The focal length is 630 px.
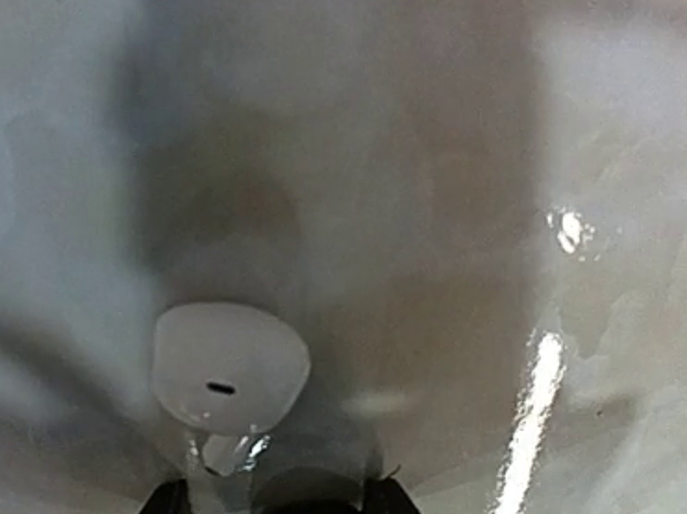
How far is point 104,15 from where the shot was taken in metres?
0.05

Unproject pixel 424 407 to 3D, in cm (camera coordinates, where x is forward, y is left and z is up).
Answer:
(9.0, -1.2, -2.2)

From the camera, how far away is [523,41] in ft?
0.20

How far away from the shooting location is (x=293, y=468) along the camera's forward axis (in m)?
0.09

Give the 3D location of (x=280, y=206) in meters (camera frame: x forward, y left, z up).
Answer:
(0.067, 0.007, 0.005)

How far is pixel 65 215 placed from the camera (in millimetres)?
64

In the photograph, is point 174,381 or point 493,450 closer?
point 174,381

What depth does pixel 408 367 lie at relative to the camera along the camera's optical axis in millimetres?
85

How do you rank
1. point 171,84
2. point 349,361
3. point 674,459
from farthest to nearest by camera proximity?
point 674,459, point 349,361, point 171,84

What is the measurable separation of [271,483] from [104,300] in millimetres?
43

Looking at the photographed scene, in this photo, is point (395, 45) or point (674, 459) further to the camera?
point (674, 459)

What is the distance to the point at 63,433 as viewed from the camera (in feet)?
0.28

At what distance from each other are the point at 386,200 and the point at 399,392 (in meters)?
0.03

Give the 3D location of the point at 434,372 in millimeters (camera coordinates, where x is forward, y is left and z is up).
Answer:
(87, -13, -16)

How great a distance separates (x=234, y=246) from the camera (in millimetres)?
70

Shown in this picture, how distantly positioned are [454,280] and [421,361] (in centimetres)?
1.4

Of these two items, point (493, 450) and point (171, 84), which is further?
point (493, 450)

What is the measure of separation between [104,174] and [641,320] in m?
0.08

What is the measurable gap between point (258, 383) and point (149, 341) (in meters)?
0.01

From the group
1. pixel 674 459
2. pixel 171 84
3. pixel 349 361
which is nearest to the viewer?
pixel 171 84

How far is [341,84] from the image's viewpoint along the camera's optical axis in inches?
2.39

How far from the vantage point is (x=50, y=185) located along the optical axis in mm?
62
